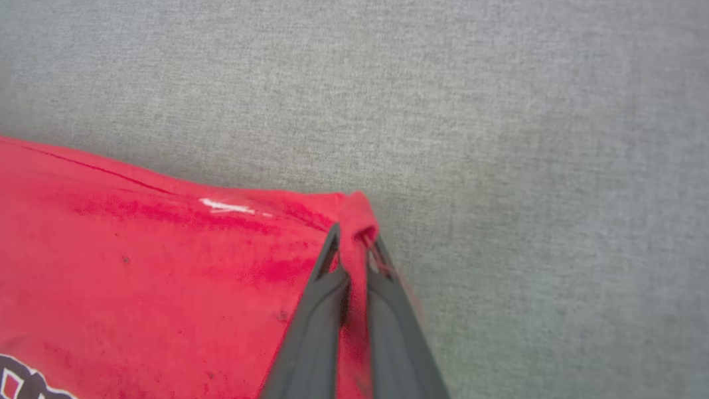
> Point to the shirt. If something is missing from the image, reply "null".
x=125, y=275
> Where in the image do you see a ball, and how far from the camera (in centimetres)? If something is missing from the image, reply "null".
null
